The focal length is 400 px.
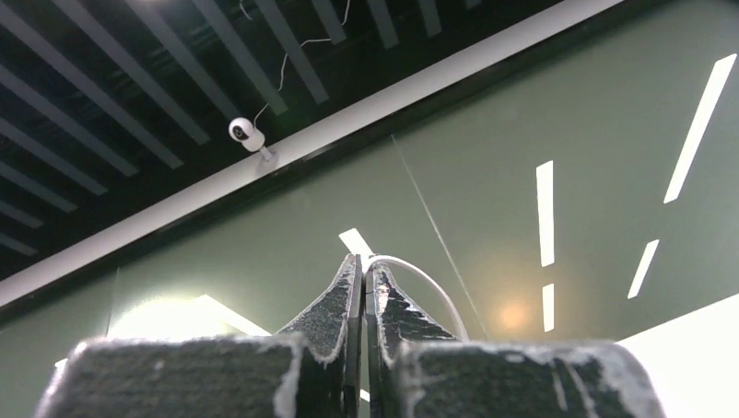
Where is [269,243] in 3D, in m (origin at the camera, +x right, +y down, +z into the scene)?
(-0.316, 0.109, 1.258)

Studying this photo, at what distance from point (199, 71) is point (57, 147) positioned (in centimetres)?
57.7

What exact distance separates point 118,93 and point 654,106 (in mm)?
1556

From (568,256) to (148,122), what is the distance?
1.316 m

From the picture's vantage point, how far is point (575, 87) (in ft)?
3.895

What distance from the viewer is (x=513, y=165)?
110.3 centimetres

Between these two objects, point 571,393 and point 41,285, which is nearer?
point 571,393

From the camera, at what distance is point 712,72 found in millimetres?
1053

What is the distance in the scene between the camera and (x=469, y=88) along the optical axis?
1.308 meters

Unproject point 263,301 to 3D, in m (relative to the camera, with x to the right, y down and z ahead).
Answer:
(-0.304, 0.264, 1.134)

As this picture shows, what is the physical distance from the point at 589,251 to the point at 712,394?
348 mm

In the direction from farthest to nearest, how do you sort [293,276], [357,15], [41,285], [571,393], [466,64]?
[41,285], [466,64], [357,15], [293,276], [571,393]

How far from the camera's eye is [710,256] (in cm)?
79.8

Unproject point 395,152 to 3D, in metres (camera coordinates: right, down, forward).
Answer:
(0.085, -0.184, 1.295)

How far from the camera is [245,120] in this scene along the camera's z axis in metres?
1.239

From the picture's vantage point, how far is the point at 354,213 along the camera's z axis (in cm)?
120.6

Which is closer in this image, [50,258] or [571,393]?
[571,393]

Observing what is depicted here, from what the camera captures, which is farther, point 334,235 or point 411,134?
point 411,134

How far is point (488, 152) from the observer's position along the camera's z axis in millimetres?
1162

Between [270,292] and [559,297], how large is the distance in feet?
2.486

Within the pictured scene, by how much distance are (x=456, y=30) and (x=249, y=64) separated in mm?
686

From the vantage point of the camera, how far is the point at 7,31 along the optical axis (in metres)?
1.057

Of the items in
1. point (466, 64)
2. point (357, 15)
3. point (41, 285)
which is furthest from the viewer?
point (41, 285)
